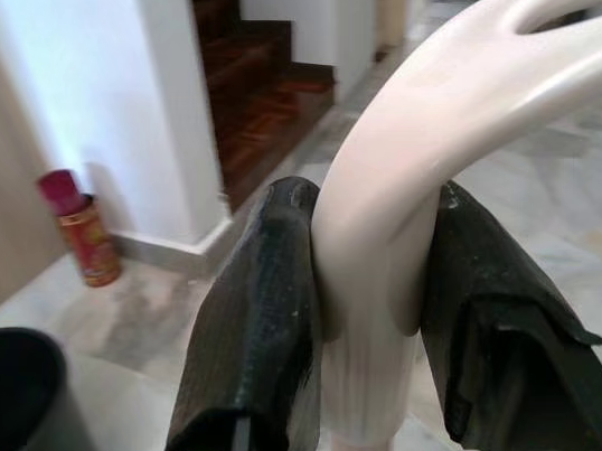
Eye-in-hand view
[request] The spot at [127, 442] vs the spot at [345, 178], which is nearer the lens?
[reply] The spot at [345, 178]
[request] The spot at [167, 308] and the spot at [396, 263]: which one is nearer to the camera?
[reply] The spot at [396, 263]
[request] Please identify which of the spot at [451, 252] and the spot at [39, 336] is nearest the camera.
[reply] The spot at [451, 252]
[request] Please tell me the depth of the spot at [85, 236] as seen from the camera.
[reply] 112.0cm
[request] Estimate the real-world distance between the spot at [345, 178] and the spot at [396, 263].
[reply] 1.5cm
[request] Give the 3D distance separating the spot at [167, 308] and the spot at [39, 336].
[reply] 35.4cm
